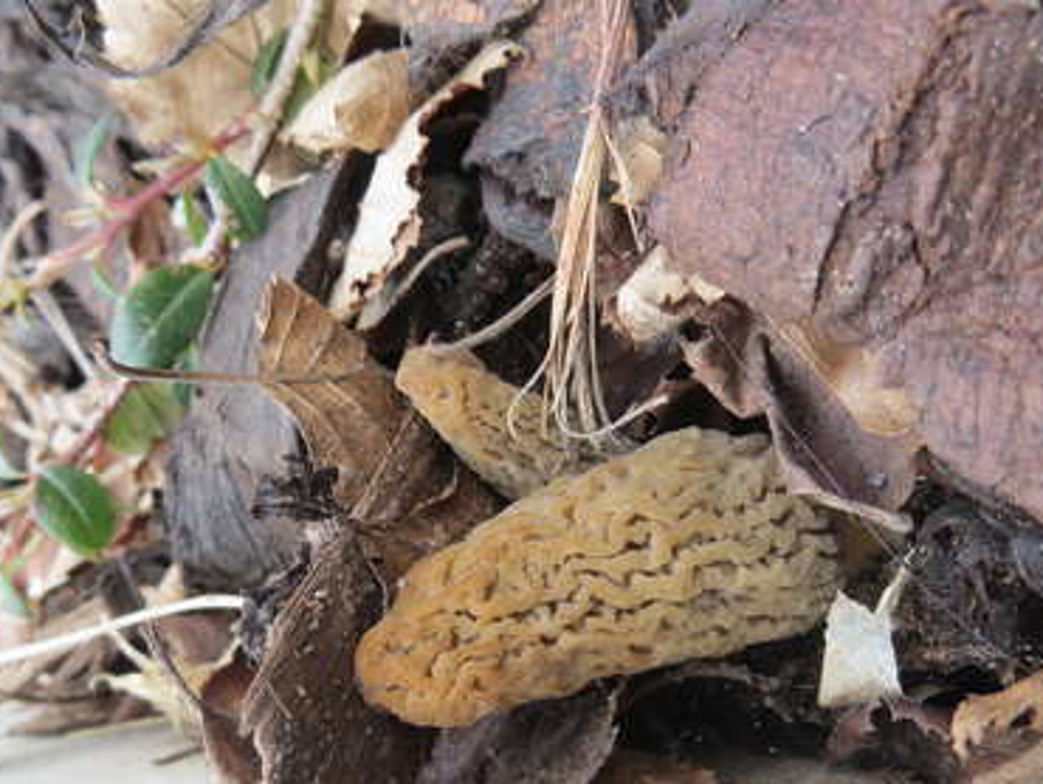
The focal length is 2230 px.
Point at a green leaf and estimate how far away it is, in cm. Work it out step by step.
Pixel: (162, 317)
Opposite edges: (119, 362), (204, 269)
Size in pixels = sqrt((204 - 119)^2 + (362 - 269)^2) = 126 px
Actual size: about 1.7 cm
Depth = focal length * actual size / size in pixels = 2230 * 1.7 / 126 = 30.1 cm
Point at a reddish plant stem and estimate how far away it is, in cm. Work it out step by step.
Pixel: (128, 212)
Opposite edges: (29, 286), (249, 128)
Size in pixels = sqrt((249 - 29)^2 + (286 - 128)^2) = 271 px
Actual size: about 4.0 cm
Depth = focal length * actual size / size in pixels = 2230 * 4.0 / 271 = 32.9 cm
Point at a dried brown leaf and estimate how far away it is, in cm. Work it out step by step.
Pixel: (365, 432)
Opposite edges: (266, 291), (446, 542)
Size in pixels = sqrt((446 - 266)^2 + (542 - 291)^2) = 309 px
Actual size: about 3.7 cm
Depth = focal length * actual size / size in pixels = 2230 * 3.7 / 309 = 26.7 cm
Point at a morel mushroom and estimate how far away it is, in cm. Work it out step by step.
Pixel: (604, 582)
Opposite edges: (356, 672), (818, 509)
Size in pixels = sqrt((818 - 356)^2 + (672 - 509)^2) = 490 px
Actual size: about 5.3 cm
Depth = focal length * actual size / size in pixels = 2230 * 5.3 / 490 = 24.1 cm
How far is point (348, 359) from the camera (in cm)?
26.9
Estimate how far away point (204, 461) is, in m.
0.298
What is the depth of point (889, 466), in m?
0.228
